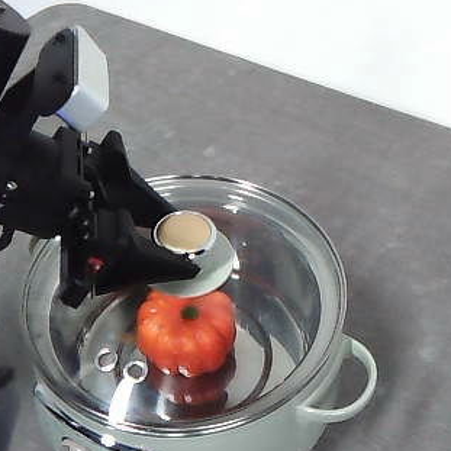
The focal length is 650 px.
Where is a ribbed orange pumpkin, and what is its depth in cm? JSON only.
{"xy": [186, 328], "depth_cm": 51.1}
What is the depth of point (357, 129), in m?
0.846
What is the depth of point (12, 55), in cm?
33.3
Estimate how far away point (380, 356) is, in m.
0.615
